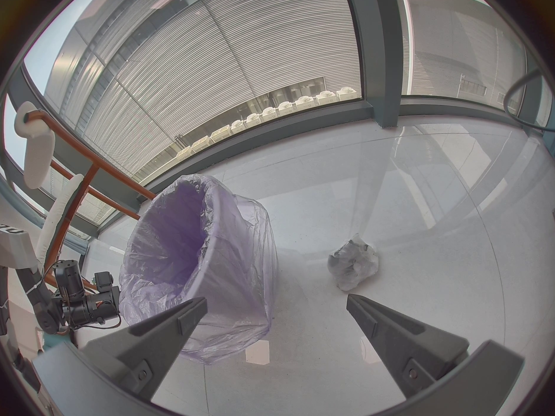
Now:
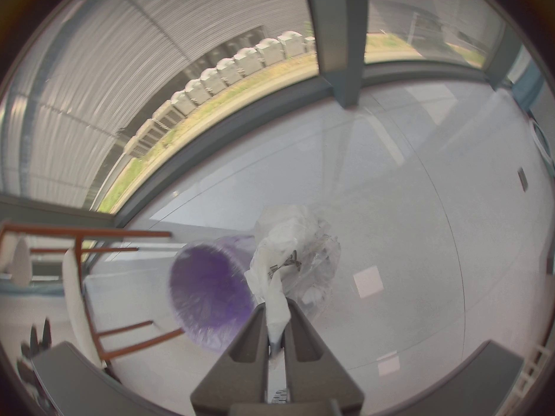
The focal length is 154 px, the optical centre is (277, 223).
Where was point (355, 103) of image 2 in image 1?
[393, 126]
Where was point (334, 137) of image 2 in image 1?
[370, 149]
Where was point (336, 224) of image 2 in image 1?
[361, 231]
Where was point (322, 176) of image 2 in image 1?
[352, 179]
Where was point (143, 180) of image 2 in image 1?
[179, 160]
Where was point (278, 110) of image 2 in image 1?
[318, 120]
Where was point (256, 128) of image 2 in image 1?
[295, 134]
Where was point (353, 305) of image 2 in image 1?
[365, 348]
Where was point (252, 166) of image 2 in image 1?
[282, 163]
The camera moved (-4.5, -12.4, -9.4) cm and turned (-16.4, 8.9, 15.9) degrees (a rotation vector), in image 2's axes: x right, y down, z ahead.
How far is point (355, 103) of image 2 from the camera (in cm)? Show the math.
Match in image 1: (393, 126)
Lens distortion: too large to triangulate
Depth by eye ~ 40.4 cm
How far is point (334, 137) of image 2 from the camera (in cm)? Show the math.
Match in image 1: (370, 149)
Lens distortion: too large to triangulate
Depth by eye ~ 44.2 cm
